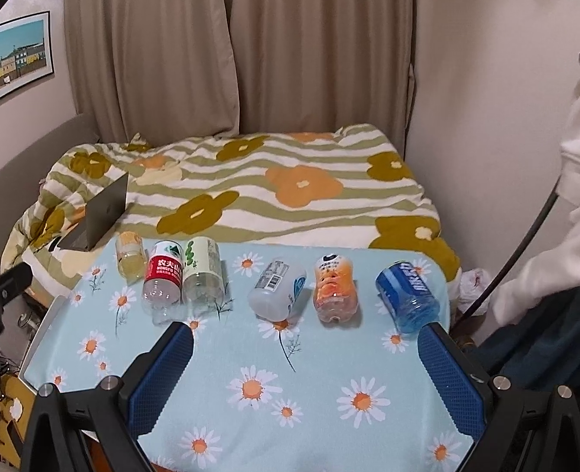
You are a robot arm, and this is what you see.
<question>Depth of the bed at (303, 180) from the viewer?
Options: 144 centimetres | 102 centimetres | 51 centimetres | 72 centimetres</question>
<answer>102 centimetres</answer>
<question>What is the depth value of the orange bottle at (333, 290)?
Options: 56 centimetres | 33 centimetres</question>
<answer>33 centimetres</answer>
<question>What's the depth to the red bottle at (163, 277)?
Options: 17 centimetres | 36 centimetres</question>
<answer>36 centimetres</answer>
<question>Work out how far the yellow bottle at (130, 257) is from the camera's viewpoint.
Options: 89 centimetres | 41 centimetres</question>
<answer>41 centimetres</answer>
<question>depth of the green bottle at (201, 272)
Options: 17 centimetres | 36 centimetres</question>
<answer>36 centimetres</answer>
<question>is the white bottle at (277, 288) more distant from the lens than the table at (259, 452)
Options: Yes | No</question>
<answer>Yes</answer>
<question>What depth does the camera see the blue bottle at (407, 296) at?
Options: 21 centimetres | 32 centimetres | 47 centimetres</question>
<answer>32 centimetres</answer>
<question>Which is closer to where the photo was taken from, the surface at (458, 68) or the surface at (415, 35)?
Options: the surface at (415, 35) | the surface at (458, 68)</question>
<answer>the surface at (458, 68)</answer>
